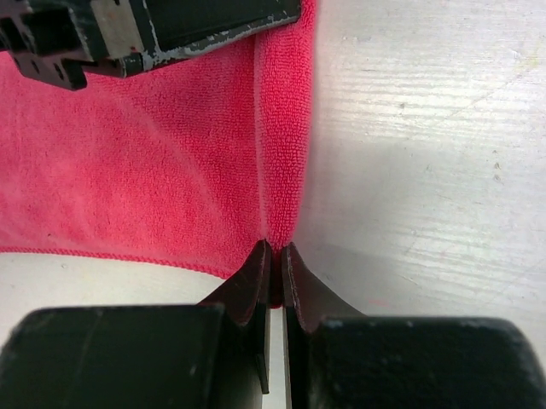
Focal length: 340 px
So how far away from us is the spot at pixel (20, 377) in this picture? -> approximately 1.2 inches
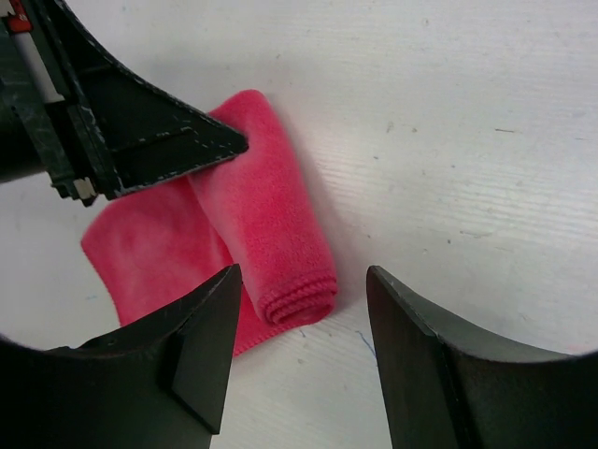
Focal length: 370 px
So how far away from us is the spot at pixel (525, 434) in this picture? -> approximately 1.9 inches
